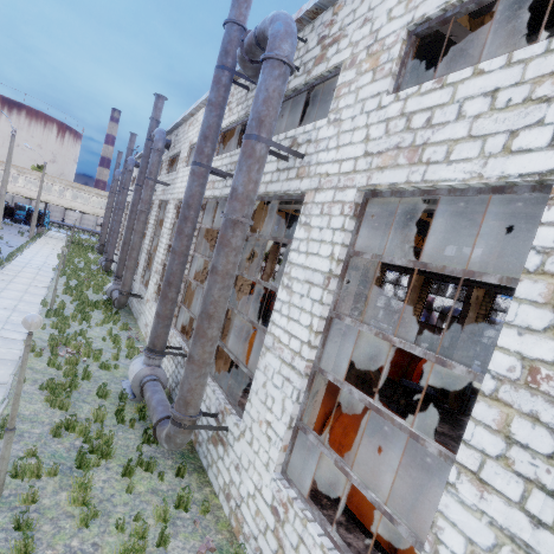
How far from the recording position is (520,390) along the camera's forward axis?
3.67 metres

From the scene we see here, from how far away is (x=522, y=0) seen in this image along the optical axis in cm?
756

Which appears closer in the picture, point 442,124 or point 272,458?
point 442,124

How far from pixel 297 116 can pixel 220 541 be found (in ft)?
47.6

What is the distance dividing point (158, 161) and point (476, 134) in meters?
17.7

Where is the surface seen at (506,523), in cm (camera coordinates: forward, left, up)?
(349, -206, -224)

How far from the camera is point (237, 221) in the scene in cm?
782

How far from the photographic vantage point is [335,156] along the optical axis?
717 cm

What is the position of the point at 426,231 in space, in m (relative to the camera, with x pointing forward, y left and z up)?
(28.43, -10.64, 3.20)

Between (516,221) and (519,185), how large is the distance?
21.7 metres

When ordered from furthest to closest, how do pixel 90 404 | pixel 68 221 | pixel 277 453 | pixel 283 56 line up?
pixel 68 221 → pixel 90 404 → pixel 283 56 → pixel 277 453

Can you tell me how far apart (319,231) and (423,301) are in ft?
73.4

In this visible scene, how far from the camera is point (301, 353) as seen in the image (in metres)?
6.72

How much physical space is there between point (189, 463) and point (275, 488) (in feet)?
11.6

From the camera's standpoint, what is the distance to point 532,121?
4214 mm

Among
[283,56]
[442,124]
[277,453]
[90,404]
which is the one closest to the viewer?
[442,124]

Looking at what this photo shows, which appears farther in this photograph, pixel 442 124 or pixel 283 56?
pixel 283 56

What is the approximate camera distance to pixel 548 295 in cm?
368

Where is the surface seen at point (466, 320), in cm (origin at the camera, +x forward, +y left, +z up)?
(2346, -1122, -264)

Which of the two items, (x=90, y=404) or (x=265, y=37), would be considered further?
(x=90, y=404)

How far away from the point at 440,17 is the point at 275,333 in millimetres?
5697

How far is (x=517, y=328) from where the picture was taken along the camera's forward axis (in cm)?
382

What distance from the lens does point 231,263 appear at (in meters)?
7.90
